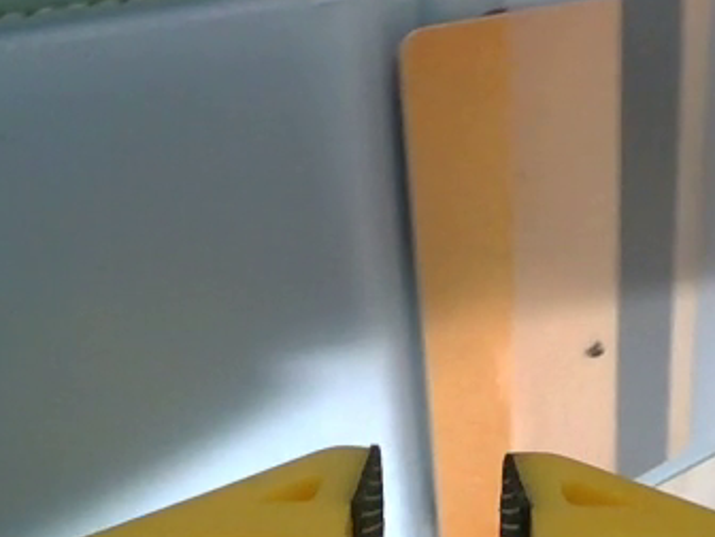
**Question:** Work out how far the spot at x=656, y=241 is from the camera's viewpoint. In centimetres, please. Answer in JSON.
**Answer:** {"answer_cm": 13.3}

**Question:** the camera and the grey-green card holder @ x=88, y=241 more than 4.2 centimeters apart? Answer in JSON.
**Answer:** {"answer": true}

**Question:** What's the range from the camera to the tan card @ x=516, y=261? In centimetres, please. Answer in JSON.
**Answer:** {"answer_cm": 11.9}

